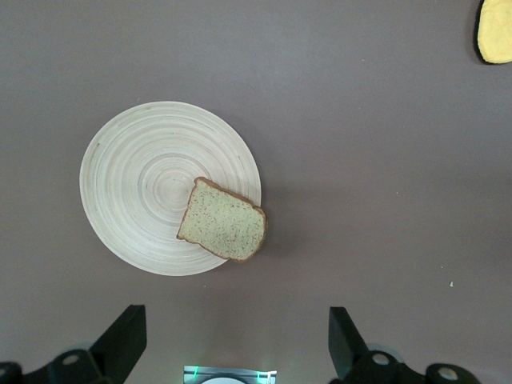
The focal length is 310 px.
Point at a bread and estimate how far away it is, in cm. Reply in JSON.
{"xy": [221, 222], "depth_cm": 51.7}
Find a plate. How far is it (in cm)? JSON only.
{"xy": [142, 162], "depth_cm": 52.3}
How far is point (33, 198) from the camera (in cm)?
54.9
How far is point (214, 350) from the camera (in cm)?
63.4
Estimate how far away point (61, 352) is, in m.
0.630
